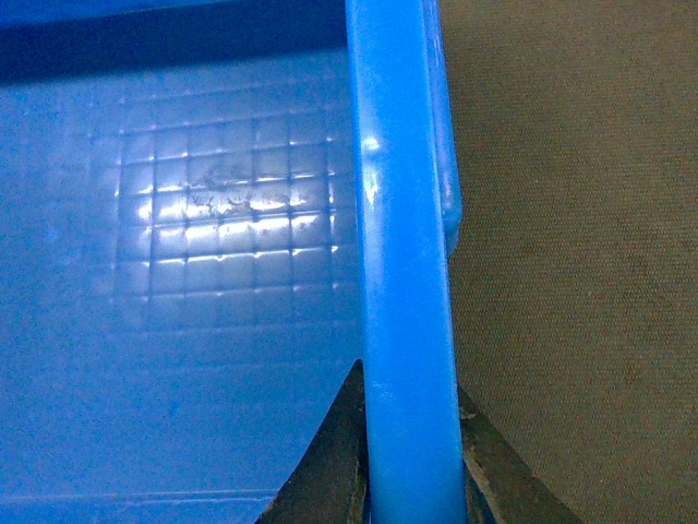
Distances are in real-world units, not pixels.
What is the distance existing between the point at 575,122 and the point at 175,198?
245 millimetres

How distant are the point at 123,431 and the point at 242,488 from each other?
7.4cm

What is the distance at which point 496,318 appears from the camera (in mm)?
246

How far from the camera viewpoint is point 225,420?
232 millimetres

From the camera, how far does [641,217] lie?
0.248m

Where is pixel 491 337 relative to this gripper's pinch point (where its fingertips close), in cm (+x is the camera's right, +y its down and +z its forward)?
(6.6, 1.4, 14.3)

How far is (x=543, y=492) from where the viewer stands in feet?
0.213

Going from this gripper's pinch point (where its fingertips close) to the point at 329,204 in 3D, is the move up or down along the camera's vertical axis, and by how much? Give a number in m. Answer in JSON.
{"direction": "up", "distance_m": 0.060}

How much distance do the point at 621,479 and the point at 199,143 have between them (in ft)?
0.982

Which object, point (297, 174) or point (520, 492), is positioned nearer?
point (520, 492)

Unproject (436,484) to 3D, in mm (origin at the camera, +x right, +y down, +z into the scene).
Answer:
(13, 35, 71)

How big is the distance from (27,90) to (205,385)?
0.230 meters

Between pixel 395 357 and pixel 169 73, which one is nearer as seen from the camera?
pixel 395 357

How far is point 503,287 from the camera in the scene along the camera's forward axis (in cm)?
24.8

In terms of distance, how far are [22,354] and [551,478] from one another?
30.3 centimetres

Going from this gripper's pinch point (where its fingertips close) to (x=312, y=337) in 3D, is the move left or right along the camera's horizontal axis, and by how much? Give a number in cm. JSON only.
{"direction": "left", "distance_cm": 3.3}

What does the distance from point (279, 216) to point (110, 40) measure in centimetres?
17.2

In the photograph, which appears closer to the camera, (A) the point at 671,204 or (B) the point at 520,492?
(B) the point at 520,492

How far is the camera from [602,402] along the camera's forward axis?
0.232m

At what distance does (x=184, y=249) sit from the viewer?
0.253 metres

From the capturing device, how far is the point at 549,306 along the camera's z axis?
0.798ft

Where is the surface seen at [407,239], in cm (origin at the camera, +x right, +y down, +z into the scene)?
(0.9, -0.5, 7.4)

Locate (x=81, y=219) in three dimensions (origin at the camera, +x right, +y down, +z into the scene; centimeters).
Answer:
(-16.7, -3.1, 26.4)

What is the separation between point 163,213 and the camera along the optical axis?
258mm

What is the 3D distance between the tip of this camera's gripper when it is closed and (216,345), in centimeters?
16.5
